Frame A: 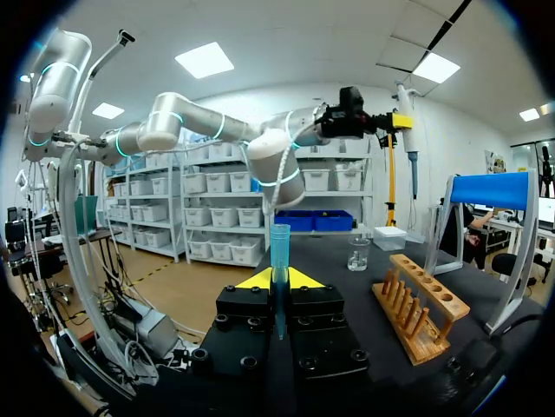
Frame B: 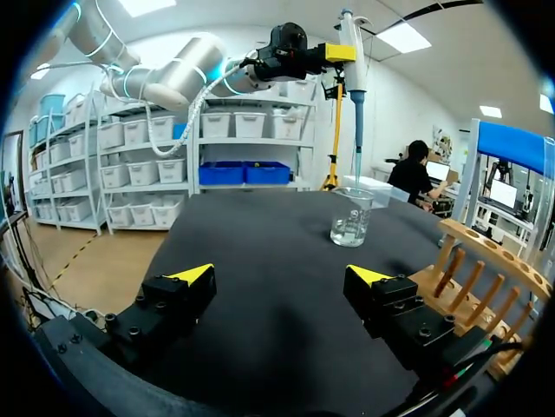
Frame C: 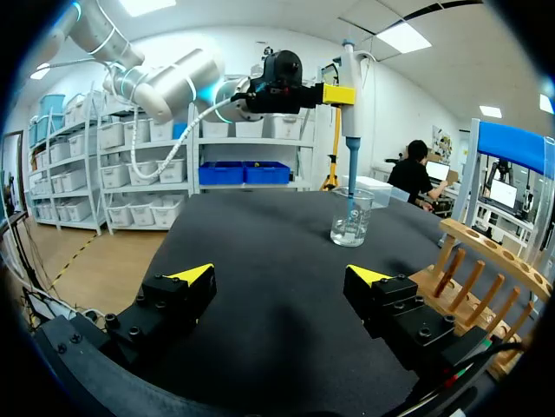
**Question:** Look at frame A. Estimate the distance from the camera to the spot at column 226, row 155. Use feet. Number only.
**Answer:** 7

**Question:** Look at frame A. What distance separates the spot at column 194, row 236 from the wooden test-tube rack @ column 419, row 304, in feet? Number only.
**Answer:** 9

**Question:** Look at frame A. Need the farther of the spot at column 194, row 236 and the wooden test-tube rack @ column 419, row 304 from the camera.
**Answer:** spot at column 194, row 236

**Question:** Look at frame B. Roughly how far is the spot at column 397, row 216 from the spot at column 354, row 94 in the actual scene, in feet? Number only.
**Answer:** 1

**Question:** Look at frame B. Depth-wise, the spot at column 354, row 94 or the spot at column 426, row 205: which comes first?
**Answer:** spot at column 354, row 94

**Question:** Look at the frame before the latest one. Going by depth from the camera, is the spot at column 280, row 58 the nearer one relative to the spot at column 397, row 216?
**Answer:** yes

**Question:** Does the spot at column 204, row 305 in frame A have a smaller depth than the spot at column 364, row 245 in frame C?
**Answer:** no

